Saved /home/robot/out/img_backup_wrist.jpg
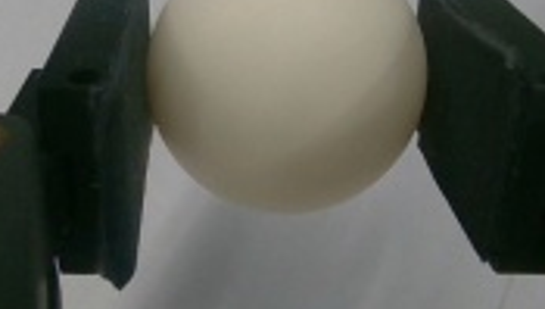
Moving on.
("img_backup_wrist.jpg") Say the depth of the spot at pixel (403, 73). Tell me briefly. Estimated at 10.4 cm.
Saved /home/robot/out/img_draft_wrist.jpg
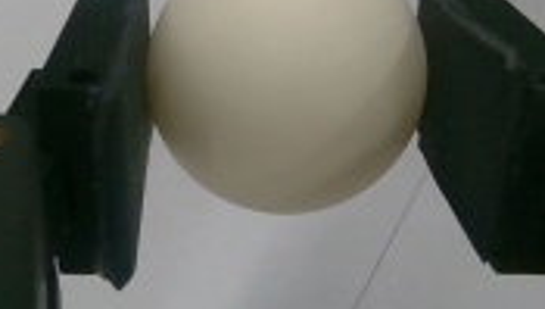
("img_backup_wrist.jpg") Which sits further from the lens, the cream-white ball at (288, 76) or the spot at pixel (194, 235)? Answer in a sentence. The spot at pixel (194, 235) is the more distant one.
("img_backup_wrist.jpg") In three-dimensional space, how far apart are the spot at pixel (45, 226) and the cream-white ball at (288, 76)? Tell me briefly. About 4.5 cm apart.
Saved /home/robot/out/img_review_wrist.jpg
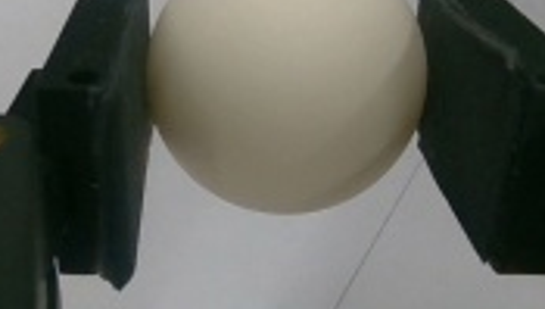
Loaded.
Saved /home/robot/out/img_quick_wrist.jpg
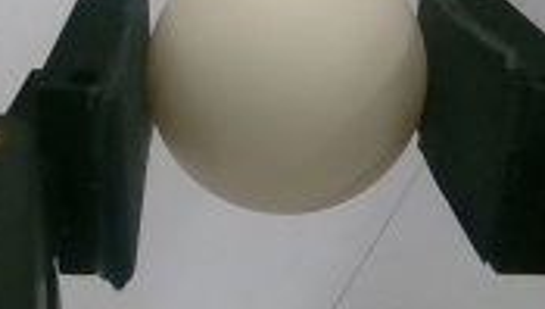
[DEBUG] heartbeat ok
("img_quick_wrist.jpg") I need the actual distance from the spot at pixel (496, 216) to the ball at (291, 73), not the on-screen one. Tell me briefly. Estimated: 3.4 cm.
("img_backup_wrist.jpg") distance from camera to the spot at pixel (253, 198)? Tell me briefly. About 10.8 cm from the camera.
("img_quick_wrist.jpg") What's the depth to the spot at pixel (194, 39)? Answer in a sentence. Its depth is about 10.2 cm.
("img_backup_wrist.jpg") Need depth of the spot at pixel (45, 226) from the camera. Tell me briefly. 6.6 cm.
